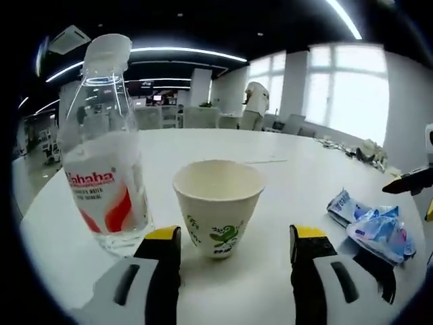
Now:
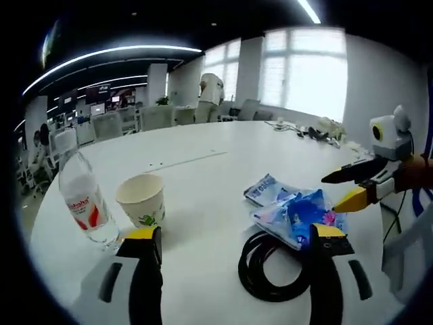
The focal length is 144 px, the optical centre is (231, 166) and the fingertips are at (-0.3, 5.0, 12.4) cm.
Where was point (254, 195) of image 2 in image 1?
[337, 209]
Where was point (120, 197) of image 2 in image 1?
[183, 185]
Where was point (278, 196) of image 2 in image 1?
[355, 213]
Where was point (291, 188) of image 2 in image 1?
[363, 205]
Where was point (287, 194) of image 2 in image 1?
[363, 211]
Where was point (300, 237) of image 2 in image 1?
[396, 254]
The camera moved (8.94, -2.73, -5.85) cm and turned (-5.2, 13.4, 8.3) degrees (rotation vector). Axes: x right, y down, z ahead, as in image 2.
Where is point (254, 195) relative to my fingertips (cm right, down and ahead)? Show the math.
Same point in image 1: (337, 209)
Lens distortion: too large to triangulate
Depth ≈ 28.4 cm
Right of the camera ≈ 4.8 cm
Down from the camera ≈ 5.8 cm
Offset = (right, down, depth) − fingertips = (4.8, 5.8, 28.4) − (-0.3, 5.0, 12.4) = (5.1, 0.8, 16.0) cm
Between the fingers? no
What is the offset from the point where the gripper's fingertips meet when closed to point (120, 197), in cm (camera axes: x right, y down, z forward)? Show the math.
Same point in image 1: (183, 185)
Lens distortion: too large to triangulate
Depth ≈ 14.6 cm
Right of the camera ≈ -14.7 cm
Down from the camera ≈ 4.1 cm
Offset = (right, down, depth) − fingertips = (-14.7, 4.1, 14.6) − (-0.3, 5.0, 12.4) = (-14.4, -0.9, 2.2) cm
Between the fingers? no
